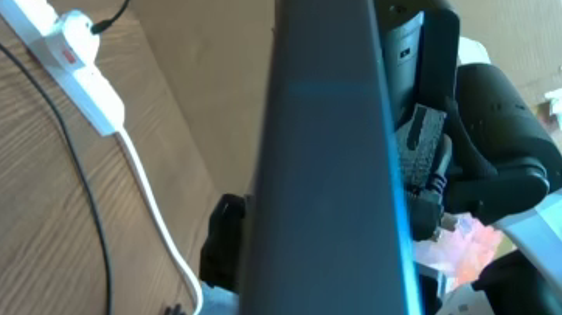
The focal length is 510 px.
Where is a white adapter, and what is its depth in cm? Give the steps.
Location: (59, 39)
Opposite edges: (46, 68), (90, 31)
Span in pixels = sqrt((90 - 46)**2 + (68 - 31)**2) = 57 px
Actual span ~ 6.4 cm
Depth = focal length * actual span / span in pixels = 510 * 6.4 / 57 = 57.3 cm
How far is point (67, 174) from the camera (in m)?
0.536
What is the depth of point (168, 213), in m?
0.755
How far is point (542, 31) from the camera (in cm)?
93.9
